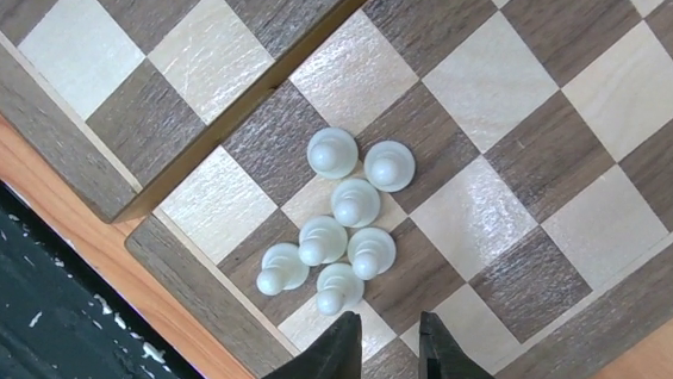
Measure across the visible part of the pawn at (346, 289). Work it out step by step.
Real span ≈ 1.5 cm
Edges: (317, 289), (363, 289)
Span in pixels = 363 − 317 = 46 px
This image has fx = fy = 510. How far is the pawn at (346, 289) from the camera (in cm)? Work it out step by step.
Depth = focal length × real span / span in pixels = 510 × 1.5 / 46 = 16.6 cm
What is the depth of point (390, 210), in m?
0.168
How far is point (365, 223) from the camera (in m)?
0.164
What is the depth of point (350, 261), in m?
0.169
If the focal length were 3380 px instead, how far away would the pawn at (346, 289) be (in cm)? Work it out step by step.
Depth = focal length × real span / span in pixels = 3380 × 1.5 / 46 = 110.2 cm
